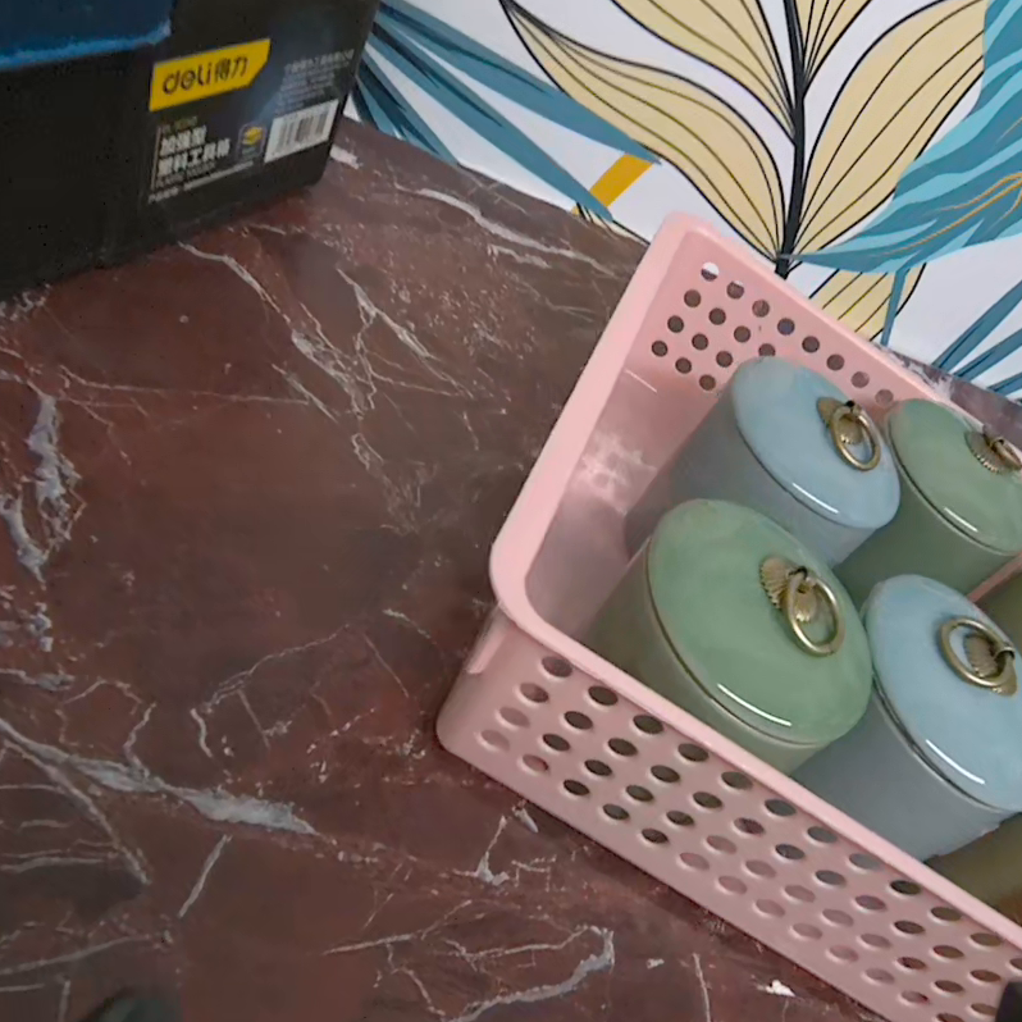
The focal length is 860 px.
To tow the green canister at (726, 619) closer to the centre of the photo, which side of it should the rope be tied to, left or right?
left

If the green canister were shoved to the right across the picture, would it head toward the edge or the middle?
the edge

